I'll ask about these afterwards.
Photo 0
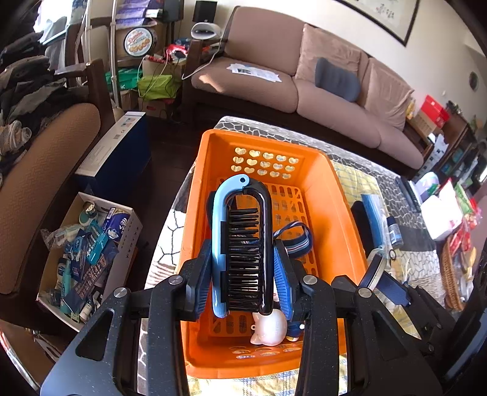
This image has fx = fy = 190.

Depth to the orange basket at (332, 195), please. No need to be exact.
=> 30 cm
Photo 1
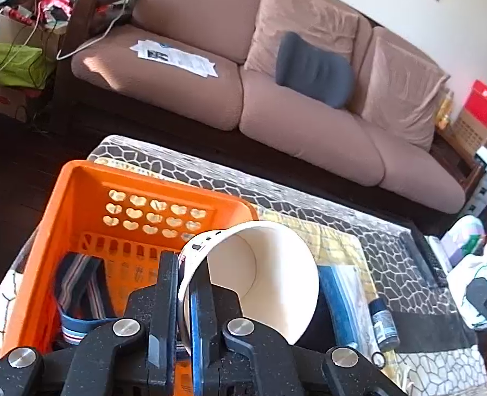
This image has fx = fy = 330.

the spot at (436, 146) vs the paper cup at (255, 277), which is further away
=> The spot at (436, 146)
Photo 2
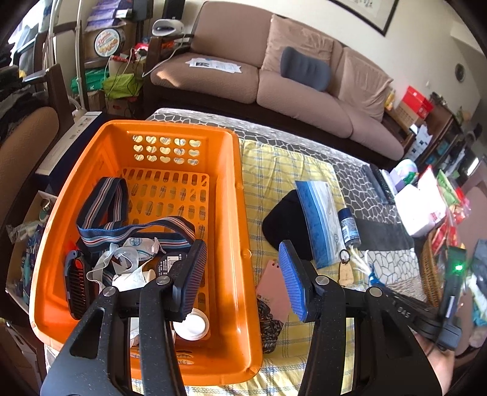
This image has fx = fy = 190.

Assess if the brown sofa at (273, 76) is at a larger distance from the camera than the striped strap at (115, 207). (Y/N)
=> Y
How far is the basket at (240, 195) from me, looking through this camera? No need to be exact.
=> 22 cm
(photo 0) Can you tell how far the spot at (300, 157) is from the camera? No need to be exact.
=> 34 cm
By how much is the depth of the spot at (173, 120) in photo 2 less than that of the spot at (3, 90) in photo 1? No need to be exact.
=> 56 cm
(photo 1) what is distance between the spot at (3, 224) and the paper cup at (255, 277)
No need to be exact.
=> 94 cm
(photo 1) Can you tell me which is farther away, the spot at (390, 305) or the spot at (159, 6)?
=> The spot at (159, 6)
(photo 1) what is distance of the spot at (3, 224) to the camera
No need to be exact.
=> 78 cm
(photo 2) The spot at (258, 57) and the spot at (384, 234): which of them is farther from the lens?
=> The spot at (258, 57)
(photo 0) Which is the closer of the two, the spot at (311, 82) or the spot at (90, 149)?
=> The spot at (90, 149)
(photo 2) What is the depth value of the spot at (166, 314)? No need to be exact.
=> 6 cm
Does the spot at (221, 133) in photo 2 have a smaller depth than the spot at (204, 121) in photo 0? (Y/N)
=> Y
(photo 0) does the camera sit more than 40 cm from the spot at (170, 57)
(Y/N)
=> Y
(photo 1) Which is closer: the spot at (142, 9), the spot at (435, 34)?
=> The spot at (142, 9)
